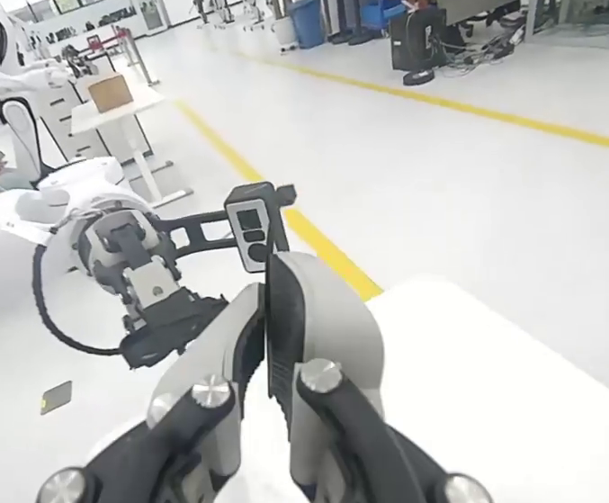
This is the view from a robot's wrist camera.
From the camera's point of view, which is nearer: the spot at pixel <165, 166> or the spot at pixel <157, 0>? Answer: The spot at pixel <165, 166> is closer.
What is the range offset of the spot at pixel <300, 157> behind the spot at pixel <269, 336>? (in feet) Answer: 9.1 ft.
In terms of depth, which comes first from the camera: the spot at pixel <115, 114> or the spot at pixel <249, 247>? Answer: The spot at pixel <249, 247> is in front.
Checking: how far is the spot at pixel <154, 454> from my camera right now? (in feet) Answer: 0.2 ft from the camera.
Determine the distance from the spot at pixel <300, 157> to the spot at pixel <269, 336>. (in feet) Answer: I get 9.4 ft.
